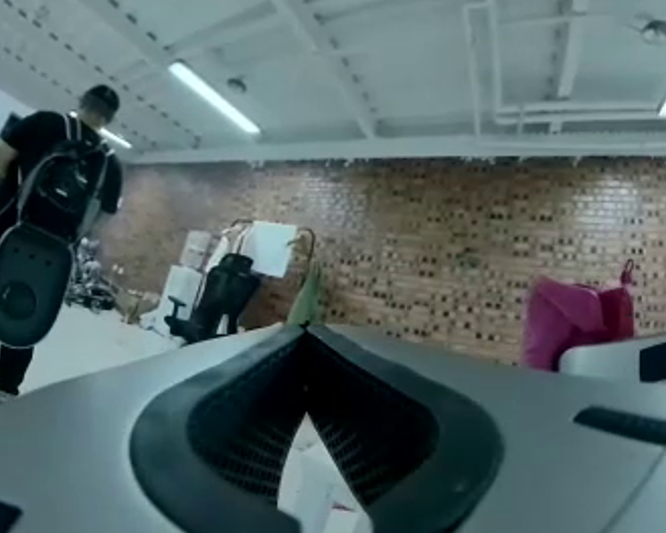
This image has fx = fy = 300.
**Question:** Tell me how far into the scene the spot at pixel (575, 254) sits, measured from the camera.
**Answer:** Roughly 2.18 metres

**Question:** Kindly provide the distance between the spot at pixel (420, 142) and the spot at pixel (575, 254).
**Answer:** Roughly 1.74 metres

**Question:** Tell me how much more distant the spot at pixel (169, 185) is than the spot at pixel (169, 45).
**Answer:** Roughly 2.31 metres

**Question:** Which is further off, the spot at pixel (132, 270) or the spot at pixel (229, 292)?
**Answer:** The spot at pixel (132, 270)

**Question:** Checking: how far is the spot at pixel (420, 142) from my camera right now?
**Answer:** Roughly 2.88 metres

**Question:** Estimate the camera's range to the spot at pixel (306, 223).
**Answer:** Roughly 3.28 metres

